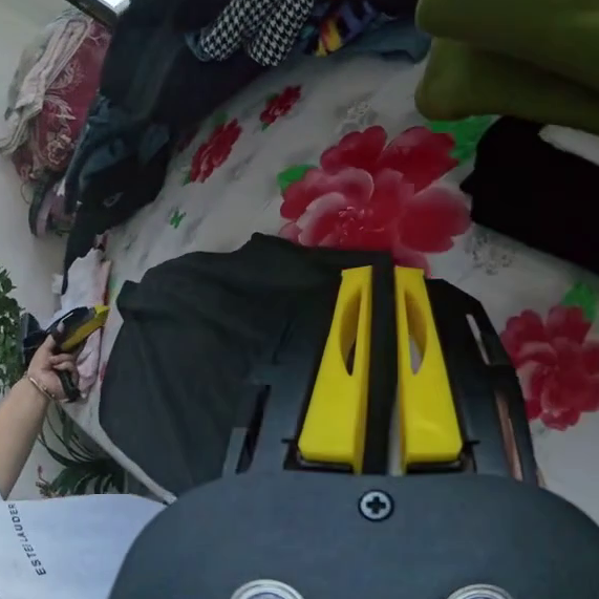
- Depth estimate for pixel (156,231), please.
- 23.1 in
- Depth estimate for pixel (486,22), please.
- 2.8 in
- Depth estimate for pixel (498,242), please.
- 7.0 in
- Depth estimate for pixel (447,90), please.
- 5.7 in
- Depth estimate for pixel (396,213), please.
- 9.4 in
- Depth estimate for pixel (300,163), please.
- 13.4 in
